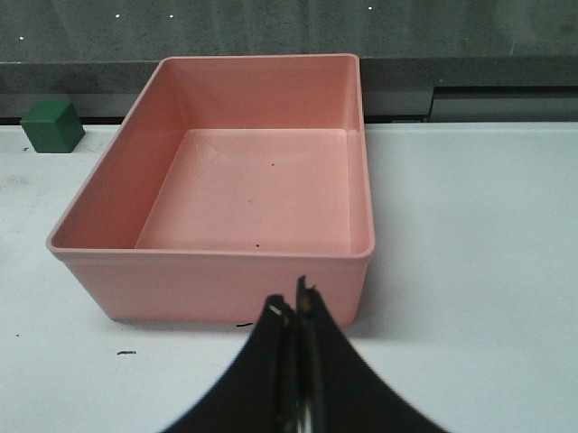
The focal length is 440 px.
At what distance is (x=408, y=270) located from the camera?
415 mm

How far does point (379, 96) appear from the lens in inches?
22.66

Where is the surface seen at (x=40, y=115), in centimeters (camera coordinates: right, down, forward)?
(-30.7, -11.4, 55.9)

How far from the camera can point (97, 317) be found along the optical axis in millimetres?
396

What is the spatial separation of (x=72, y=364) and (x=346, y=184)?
1.037ft

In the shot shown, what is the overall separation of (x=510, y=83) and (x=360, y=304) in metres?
0.34

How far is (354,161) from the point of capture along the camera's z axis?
439 millimetres

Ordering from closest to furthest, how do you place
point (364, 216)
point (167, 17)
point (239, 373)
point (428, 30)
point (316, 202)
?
point (239, 373) → point (364, 216) → point (316, 202) → point (428, 30) → point (167, 17)

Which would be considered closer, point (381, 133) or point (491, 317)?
point (491, 317)

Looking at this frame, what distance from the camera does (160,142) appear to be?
51.2cm

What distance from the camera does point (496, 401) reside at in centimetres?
32.6

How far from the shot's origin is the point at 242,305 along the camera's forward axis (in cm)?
35.7

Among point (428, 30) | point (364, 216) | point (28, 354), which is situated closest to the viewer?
point (364, 216)

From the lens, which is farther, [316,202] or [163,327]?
[316,202]

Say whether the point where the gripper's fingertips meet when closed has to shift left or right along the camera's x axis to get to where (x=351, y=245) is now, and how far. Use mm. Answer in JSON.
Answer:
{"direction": "right", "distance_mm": 60}

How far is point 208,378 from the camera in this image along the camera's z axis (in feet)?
1.15

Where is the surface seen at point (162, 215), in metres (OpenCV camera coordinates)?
(-0.134, 0.010, 0.480)

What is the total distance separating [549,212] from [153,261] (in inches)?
15.39

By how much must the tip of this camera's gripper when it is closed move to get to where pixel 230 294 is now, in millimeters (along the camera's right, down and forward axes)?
(-46, 37, 229)

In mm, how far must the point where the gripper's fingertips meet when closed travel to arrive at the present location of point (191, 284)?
236

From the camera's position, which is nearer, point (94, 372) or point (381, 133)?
point (94, 372)

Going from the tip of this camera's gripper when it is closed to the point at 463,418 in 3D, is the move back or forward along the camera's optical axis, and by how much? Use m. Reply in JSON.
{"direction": "forward", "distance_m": 0.203}

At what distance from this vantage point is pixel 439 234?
44.5cm

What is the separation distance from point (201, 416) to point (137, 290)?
305 millimetres

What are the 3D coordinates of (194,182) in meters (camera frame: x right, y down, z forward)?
(-0.106, -0.027, 0.516)

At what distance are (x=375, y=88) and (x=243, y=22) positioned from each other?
0.21 m

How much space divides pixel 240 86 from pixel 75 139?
9.10 inches
